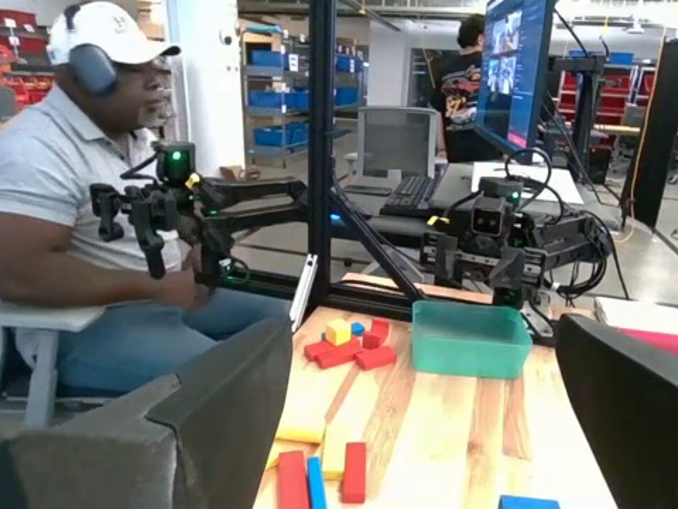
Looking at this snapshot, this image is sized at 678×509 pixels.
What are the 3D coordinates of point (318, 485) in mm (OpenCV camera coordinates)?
(-21, 245, 487)

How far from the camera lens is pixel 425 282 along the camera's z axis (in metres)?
1.023

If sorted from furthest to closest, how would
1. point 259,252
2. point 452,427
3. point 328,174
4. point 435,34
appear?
point 435,34, point 259,252, point 328,174, point 452,427

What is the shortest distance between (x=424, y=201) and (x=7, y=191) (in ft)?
3.062

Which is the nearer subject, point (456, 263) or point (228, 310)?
point (456, 263)

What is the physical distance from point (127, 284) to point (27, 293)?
0.152 m

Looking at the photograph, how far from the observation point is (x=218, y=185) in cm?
90.6

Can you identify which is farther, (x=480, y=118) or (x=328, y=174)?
(x=480, y=118)

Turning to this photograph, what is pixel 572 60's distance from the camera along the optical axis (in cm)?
120.3

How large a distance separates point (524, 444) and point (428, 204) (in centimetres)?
75.7

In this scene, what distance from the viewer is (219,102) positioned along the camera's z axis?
11.723 feet

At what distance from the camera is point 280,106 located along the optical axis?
489.4cm

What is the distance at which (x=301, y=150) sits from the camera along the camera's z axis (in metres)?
5.309

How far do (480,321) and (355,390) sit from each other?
0.278 meters

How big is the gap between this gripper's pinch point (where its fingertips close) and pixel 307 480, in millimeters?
456

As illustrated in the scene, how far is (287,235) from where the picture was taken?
11.849 feet

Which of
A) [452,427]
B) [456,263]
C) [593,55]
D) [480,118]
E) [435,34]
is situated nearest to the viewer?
[452,427]

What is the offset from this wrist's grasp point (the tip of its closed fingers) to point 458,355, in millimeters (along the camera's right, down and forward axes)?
(164, 136, 583)

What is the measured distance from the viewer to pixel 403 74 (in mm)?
4494

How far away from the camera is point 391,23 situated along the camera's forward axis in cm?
436.8

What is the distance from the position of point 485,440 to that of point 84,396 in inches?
29.13

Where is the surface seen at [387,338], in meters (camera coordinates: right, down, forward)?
(0.088, 0.148, 0.802)

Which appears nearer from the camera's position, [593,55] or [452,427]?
[452,427]

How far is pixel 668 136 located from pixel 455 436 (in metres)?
3.579

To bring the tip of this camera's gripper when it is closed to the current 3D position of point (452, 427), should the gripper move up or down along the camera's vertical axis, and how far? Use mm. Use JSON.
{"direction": "down", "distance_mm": 211}

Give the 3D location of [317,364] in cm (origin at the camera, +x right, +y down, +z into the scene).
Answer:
(-3.2, 17.2, 72.6)

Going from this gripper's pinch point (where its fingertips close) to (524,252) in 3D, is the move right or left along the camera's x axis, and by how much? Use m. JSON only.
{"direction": "right", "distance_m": 0.234}
